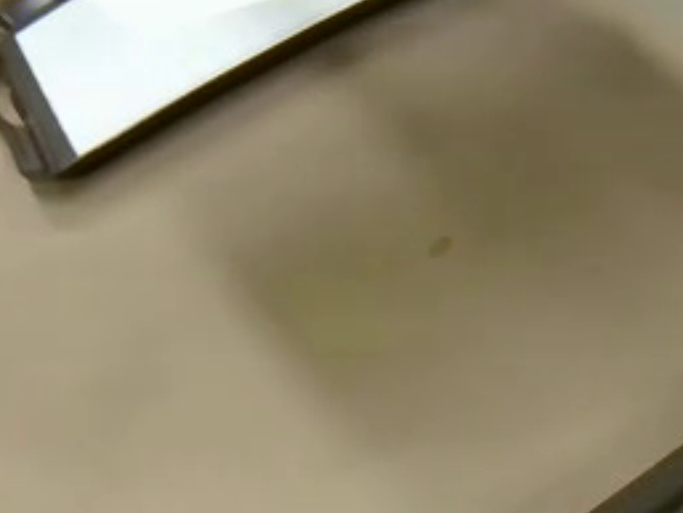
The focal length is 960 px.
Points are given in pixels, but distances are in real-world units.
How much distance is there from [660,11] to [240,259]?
5.467ft

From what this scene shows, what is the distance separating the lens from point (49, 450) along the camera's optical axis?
0.570 meters

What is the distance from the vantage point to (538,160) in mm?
611

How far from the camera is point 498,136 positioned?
63.3 centimetres

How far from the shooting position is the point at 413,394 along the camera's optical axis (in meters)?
0.531

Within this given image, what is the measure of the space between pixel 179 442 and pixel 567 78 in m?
0.357

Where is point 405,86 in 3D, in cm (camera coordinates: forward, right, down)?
(68.2, 4.4, -12.2)

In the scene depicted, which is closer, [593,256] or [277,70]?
[593,256]

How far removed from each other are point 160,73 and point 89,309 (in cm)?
22.1

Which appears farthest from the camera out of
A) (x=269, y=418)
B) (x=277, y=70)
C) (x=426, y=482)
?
(x=277, y=70)

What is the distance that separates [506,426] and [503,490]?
3.7cm

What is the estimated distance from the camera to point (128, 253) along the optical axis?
649 mm

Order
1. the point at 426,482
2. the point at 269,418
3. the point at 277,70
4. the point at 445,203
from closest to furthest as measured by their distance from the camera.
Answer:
the point at 426,482
the point at 269,418
the point at 445,203
the point at 277,70

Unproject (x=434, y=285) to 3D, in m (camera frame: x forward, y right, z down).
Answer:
(0.572, 0.055, 0.017)

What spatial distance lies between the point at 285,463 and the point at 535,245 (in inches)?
7.78

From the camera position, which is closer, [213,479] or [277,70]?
[213,479]

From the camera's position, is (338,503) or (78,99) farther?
(78,99)

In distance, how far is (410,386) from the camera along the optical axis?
21.03 inches

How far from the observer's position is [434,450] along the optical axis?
0.506 metres

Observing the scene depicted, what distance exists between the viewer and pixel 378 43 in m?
0.717

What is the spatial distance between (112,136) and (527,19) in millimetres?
315

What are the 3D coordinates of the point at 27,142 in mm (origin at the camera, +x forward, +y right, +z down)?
(738, -251, -95)

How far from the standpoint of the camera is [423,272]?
1.900ft
